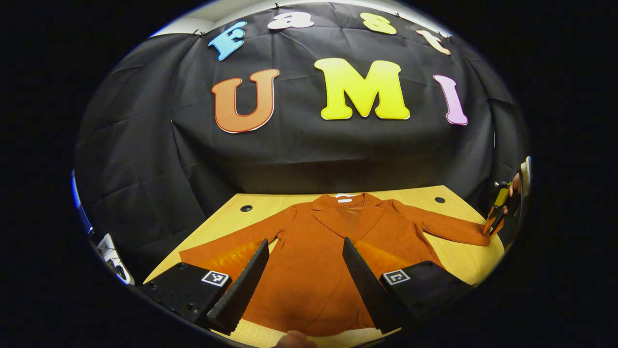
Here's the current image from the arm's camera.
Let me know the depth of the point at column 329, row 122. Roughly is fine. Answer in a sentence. From where the picture was taken, the point at column 329, row 122 is about 52cm away.
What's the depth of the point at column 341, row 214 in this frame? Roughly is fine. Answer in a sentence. Along the camera's viewing axis, the point at column 341, row 214 is 50cm out.
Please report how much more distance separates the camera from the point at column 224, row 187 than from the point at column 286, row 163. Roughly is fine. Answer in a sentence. The depth offset of the point at column 224, row 187 relative to the point at column 286, row 163 is 13cm.
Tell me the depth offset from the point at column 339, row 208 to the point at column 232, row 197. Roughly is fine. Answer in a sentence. Along the optical axis, the point at column 232, row 197 is offset behind the point at column 339, row 208 by 18cm.
